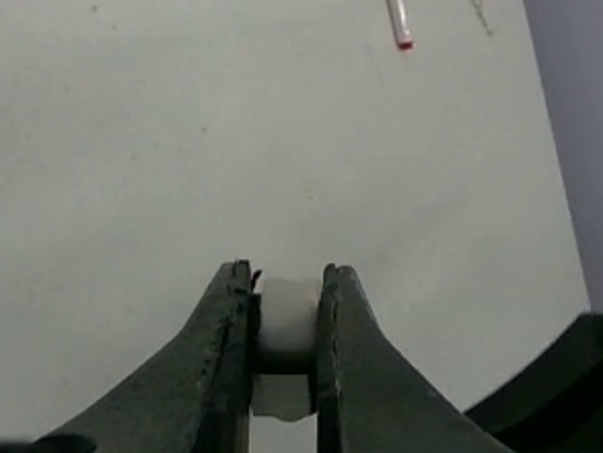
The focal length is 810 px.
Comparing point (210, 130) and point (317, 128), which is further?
point (317, 128)

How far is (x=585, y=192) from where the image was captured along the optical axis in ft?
2.481

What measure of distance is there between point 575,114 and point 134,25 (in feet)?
1.681

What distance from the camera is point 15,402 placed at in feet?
0.960

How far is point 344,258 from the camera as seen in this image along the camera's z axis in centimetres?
45.0

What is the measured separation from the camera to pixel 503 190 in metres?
0.616

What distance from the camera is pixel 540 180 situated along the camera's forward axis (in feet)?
2.224

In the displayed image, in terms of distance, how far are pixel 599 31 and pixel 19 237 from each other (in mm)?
573

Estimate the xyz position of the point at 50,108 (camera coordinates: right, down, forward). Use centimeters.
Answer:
(-9.5, -4.5, 30.8)

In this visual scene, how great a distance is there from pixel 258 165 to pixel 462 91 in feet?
0.768

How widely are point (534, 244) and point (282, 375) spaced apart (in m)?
0.563

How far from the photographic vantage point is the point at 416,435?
0.253ft

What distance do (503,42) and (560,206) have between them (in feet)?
0.539

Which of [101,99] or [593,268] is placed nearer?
[101,99]

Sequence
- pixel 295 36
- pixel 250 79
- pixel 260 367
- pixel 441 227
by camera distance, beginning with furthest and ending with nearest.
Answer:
1. pixel 441 227
2. pixel 295 36
3. pixel 250 79
4. pixel 260 367

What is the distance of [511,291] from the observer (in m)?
0.615

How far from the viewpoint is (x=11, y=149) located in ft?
0.968

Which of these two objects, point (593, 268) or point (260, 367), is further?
point (593, 268)

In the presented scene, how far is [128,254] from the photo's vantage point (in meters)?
0.334

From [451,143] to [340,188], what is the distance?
0.461 feet

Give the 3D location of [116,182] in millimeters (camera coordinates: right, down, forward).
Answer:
(-75, -18, 331)

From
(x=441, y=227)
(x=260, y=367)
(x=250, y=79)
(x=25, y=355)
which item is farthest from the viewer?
(x=441, y=227)

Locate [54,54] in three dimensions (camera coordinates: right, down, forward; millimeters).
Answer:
(-95, -67, 311)
